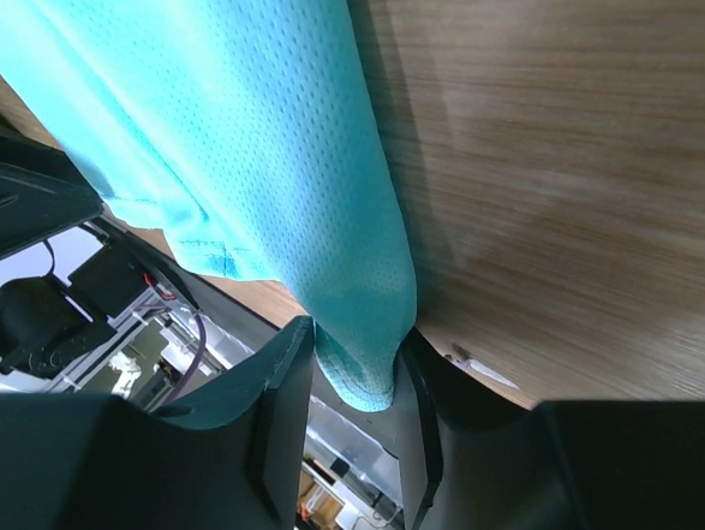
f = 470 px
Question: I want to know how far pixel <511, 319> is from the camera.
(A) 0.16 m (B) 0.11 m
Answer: B

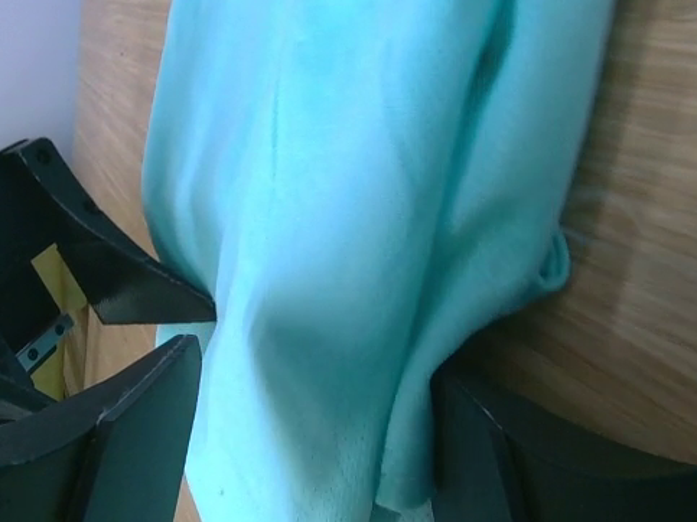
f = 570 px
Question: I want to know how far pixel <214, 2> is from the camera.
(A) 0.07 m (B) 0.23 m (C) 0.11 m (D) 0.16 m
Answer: B

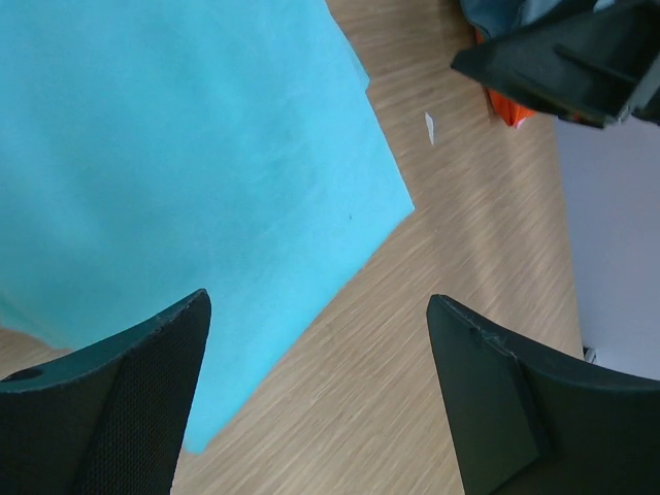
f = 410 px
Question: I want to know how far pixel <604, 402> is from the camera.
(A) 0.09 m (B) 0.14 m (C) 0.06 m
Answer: C

